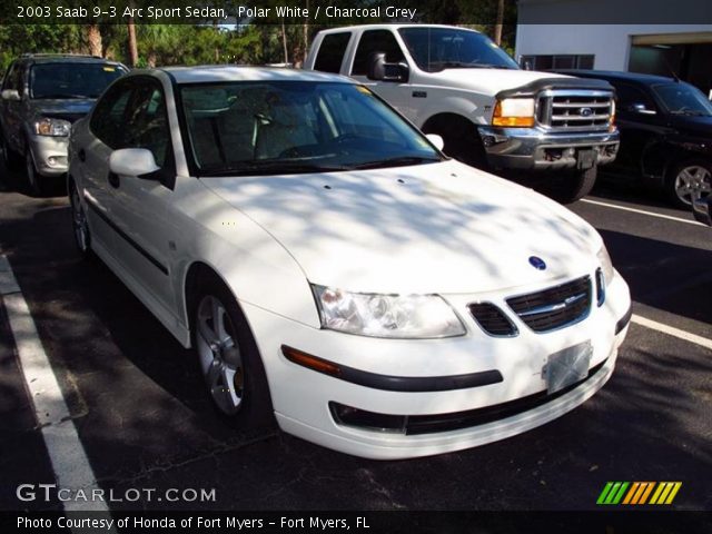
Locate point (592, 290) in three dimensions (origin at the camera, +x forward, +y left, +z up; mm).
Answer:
(2777, -1042, -105)

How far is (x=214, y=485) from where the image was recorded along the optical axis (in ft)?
8.55

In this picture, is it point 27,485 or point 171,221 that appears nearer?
point 27,485

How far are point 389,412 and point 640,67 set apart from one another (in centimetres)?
2087

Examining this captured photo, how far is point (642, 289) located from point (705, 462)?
2.30 meters

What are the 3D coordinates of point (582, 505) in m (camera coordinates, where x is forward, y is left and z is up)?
(2.54, -0.91, -0.96)

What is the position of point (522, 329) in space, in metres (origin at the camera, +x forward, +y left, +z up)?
(2.44, -0.64, -0.24)

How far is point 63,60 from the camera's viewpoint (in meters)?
8.77

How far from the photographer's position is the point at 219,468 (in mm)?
2705

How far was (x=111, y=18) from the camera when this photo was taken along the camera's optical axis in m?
25.3

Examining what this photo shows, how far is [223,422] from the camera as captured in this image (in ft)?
9.71

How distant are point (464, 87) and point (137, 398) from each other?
4.87 metres

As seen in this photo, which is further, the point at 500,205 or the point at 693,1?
the point at 693,1

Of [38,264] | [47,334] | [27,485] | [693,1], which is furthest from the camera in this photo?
[693,1]

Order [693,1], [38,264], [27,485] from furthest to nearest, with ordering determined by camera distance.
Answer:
[693,1]
[38,264]
[27,485]

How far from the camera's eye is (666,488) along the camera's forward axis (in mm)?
2629

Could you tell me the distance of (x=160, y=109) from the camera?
3.65 meters

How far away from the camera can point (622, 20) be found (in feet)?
64.3

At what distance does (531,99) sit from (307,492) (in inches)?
200

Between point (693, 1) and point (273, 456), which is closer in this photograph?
point (273, 456)

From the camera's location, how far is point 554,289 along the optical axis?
2.61 m

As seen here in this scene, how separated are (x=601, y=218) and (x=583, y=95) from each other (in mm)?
1386

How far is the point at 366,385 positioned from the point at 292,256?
1.94 feet
